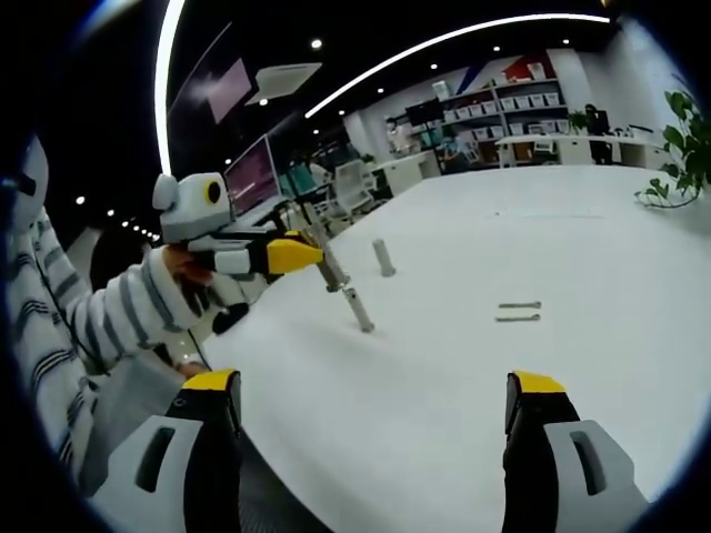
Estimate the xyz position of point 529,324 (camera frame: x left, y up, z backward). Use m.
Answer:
(-0.172, -0.055, -0.202)

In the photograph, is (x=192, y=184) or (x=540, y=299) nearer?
(x=192, y=184)

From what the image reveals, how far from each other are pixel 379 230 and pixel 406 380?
1.612ft

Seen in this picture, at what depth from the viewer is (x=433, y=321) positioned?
27.0cm

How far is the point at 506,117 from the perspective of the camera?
324.6cm

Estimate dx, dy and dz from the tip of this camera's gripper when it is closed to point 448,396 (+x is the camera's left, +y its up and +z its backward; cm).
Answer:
(-6.8, -4.8, -5.3)

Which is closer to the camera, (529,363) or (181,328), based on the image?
(529,363)

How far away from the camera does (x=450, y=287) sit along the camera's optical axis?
0.315m

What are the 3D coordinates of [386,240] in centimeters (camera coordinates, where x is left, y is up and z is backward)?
(-4.7, 7.7, -56.4)

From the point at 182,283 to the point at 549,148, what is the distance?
4.737 m

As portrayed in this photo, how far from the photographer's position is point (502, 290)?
264 mm

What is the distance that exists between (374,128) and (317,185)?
4.466m

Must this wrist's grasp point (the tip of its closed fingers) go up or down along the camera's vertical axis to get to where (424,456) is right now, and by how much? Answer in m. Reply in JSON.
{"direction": "down", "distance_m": 0.081}

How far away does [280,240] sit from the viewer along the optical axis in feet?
0.647

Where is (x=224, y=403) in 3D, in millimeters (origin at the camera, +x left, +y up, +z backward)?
(58, -53, -72)

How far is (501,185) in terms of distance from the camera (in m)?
0.641

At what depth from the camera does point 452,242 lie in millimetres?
427

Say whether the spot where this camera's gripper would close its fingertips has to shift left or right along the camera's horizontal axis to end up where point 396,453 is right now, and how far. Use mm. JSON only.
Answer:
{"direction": "right", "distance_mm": 20}

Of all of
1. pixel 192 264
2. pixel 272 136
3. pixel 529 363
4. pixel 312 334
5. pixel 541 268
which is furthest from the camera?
pixel 272 136

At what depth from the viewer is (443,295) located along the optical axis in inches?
11.97

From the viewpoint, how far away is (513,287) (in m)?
0.259

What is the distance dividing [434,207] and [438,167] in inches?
136.10

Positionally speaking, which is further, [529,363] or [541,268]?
[541,268]

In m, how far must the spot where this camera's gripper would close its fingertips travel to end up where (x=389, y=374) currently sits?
0.112

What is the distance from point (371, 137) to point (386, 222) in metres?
5.740

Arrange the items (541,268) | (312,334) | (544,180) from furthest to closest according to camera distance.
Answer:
(544,180), (312,334), (541,268)

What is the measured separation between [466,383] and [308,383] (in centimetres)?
17.6
